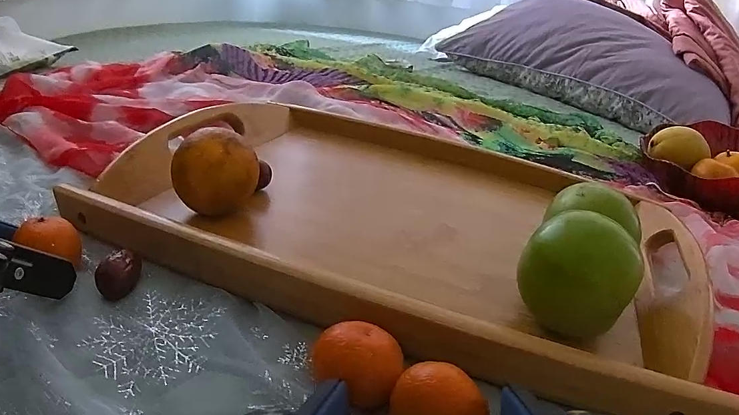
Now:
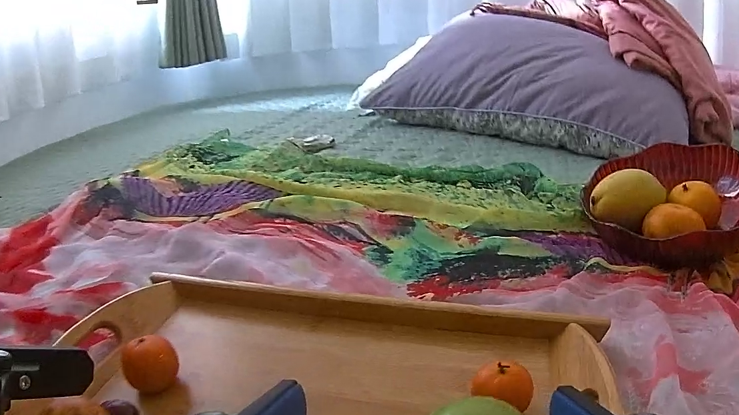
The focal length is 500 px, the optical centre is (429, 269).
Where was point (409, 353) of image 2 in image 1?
[510, 192]
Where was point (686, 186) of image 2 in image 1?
[729, 153]
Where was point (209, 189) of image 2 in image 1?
[303, 71]
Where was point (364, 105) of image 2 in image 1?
[439, 48]
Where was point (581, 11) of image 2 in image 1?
[650, 12]
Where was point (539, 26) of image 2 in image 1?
[612, 14]
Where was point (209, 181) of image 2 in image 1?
[304, 65]
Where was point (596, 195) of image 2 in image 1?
[655, 140]
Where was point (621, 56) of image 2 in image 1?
[681, 55]
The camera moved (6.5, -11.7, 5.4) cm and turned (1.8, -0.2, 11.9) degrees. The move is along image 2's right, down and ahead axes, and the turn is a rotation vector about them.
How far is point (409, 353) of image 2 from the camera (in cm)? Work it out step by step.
In image 1: (510, 192)
Lens distortion: small
Corrected for the turn = (510, 192) rotated by (-1.8, 0.2, -11.9) degrees = (495, 193)
Shift in y = 193 - 353 = -160 px
Pixels from centre = 193 - 269 = -76 px
Depth = (focal length × move down - pixels from centre × move ahead) / shift = (500 × (-11.7) - (-76) × 5.4) / (-160) = (-5850 - (-410.4)) / (-160) = -5439.6 / (-160) = 34.0 cm
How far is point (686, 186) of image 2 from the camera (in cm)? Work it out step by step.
In image 1: (729, 153)
Lens distortion: too large to triangulate
Depth ≈ 49.2 cm
